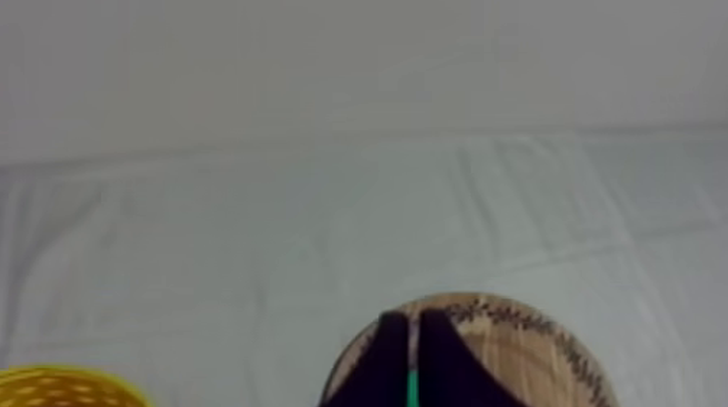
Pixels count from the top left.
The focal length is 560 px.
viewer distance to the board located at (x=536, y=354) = 585 mm
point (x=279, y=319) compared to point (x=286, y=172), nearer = Point (x=279, y=319)
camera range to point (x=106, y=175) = 661 mm
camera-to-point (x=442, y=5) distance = 598 mm
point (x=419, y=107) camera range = 710 mm
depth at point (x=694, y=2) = 656 mm
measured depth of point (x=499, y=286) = 651 mm
